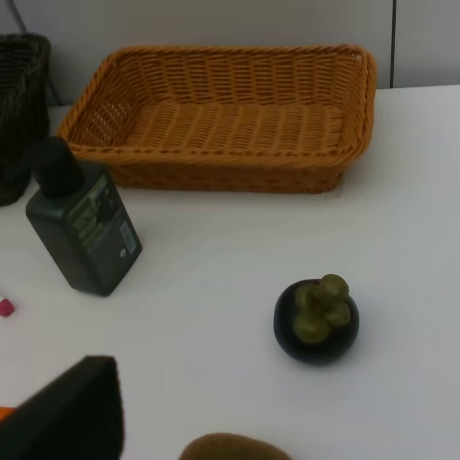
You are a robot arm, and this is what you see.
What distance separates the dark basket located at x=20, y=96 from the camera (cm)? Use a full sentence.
The scene depth at the dark basket located at x=20, y=96 is 59.8 cm.
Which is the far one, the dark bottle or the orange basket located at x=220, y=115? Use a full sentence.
Out of the dark bottle and the orange basket located at x=220, y=115, the one further from the camera is the orange basket.
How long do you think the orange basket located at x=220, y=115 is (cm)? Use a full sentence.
The overall length of the orange basket located at x=220, y=115 works out to 32.0 cm.
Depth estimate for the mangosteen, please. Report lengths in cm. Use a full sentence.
The mangosteen is at a depth of 40.4 cm.
